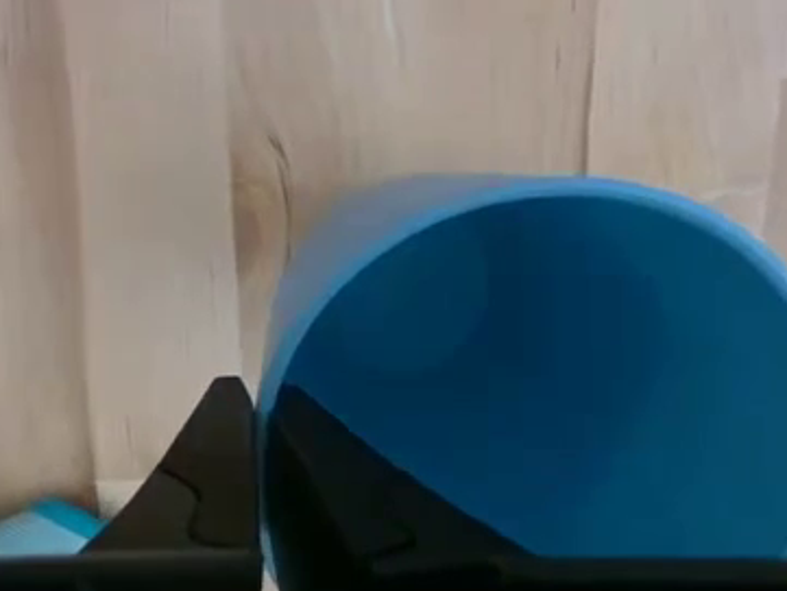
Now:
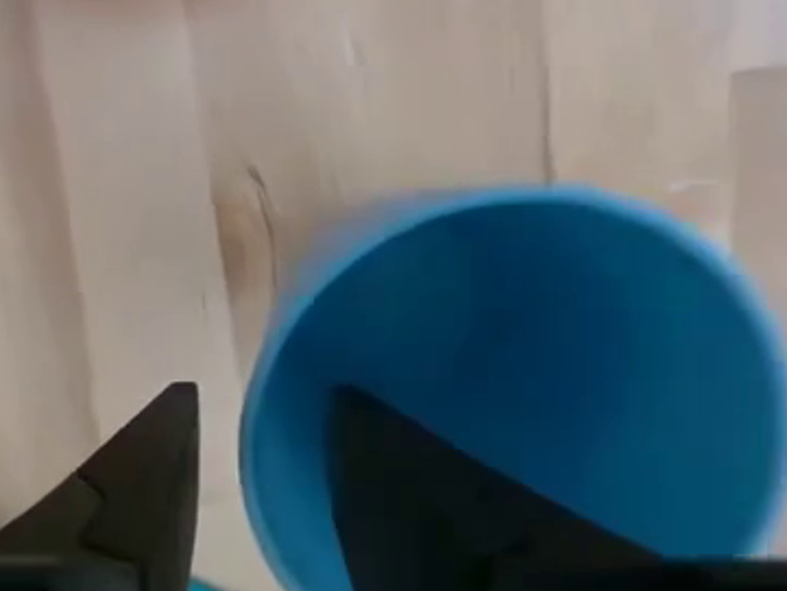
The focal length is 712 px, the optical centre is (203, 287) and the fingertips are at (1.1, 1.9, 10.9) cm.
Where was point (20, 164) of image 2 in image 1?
[27, 110]
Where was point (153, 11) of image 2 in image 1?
out of view
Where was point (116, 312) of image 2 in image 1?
[116, 278]
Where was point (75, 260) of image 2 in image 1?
[75, 219]
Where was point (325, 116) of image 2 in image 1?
[357, 86]
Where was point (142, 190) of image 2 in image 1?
[154, 150]
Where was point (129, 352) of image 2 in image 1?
[127, 320]
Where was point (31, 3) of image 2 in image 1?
out of view
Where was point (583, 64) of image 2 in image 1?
[631, 54]
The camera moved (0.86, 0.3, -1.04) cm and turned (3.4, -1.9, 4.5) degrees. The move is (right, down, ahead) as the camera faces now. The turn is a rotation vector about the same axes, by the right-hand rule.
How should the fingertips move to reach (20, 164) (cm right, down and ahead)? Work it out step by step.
Match in image 1: (27, 110)
Lens distortion: small
Without the rotation = (27, 110) rotated by (-3.4, 1.9, -4.5) degrees = (42, 168)
Disparity in x = 42 − 20 = 22 px
Pixels from centre = 42 − 203 = -161 px
Depth = (focal length × move right − pixels from centre × move ahead) ÷ disparity = (712 × 0.86 − (-161) × (-1.04)) ÷ 22 = (612.32 − 167.44) ÷ 22 = 444.88 ÷ 22 = 20.2 cm
Right of the camera = (x − centre x) × depth ÷ focal length = (20 − 203) × 20.2 ÷ 712 = -5.2 cm
Down from the camera = (y − centre y) × depth ÷ focal length = (164 − 287) × 20.2 ÷ 712 = -3.5 cm
From the fingertips = (right, down, depth) − fingertips = (-5.2, -3.5, 20.2) − (1.1, 1.9, 10.9) = (-6.3, -5.4, 9.3) cm
Is that point where the fingertips would close? no
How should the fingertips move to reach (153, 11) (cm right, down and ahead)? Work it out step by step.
Match in image 1: out of view, so can't triangulate
Depth ≈ 19.0 cm
Right of the camera = (x − centre x) × depth ÷ focal length = (153 − 203) × 19.0 ÷ 712 = -1.3 cm
Down from the camera = (y − centre y) × depth ÷ focal length = (11 − 287) × 19.0 ÷ 712 = -7.4 cm
From the fingertips = (right, down, depth) − fingertips = (-1.3, -7.4, 19.0) − (1.1, 1.9, 10.9) = (-2.4, -9.3, 8.1) cm
Is that point where the fingertips would close? no
